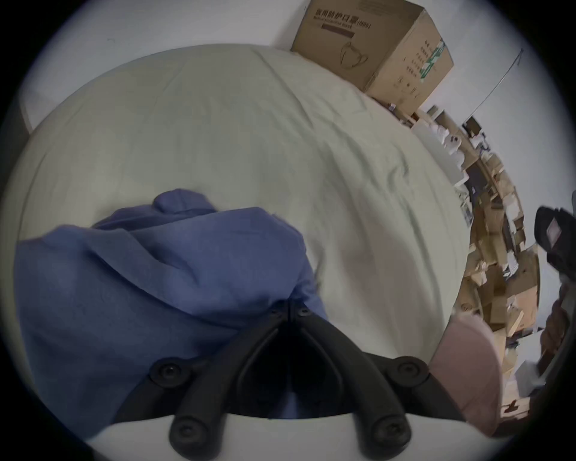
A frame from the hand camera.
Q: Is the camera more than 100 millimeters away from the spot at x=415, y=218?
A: Yep
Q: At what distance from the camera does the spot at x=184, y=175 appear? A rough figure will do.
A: That's 111 millimeters.
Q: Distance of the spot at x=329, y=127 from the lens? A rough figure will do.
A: Close to 205 millimeters.
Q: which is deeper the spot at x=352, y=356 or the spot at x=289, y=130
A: The spot at x=289, y=130 is more distant.
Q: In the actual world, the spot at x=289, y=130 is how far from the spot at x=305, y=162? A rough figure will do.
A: Around 50 millimeters.
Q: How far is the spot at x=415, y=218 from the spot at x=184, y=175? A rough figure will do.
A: Best guess: 272 millimeters.
